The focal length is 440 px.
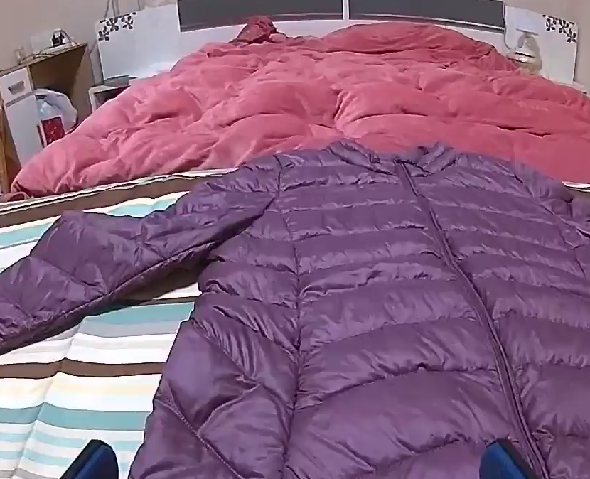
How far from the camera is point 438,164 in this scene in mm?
521

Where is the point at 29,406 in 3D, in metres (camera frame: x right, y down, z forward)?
(-0.188, 0.109, 0.252)

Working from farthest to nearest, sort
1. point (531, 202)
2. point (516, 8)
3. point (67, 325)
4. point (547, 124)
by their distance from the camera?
point (516, 8) > point (547, 124) > point (531, 202) > point (67, 325)

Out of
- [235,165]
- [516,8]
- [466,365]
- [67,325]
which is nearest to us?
[466,365]

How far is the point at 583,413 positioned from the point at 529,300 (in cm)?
10.5

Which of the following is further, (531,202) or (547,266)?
(531,202)

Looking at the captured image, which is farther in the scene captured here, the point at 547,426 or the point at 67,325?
the point at 67,325

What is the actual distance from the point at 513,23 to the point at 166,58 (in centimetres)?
193.3

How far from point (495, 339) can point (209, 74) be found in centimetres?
117.5

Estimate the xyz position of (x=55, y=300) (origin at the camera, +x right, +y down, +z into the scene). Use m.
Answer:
(-0.190, 0.042, 0.311)

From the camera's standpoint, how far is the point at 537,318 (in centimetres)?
26.5

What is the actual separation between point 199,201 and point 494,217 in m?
0.289

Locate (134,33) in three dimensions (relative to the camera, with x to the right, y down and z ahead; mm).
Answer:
(-888, -1212, 2200)

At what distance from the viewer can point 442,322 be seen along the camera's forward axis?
255mm

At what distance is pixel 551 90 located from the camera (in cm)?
107.1

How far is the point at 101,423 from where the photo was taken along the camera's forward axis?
23.2 cm

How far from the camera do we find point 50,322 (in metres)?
0.303

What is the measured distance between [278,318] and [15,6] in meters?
2.943

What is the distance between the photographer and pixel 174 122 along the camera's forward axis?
0.916 metres

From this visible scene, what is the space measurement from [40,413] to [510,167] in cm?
56.7

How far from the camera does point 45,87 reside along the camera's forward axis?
2170 mm

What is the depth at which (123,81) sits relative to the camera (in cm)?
224.0

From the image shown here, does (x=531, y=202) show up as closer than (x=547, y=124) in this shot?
Yes
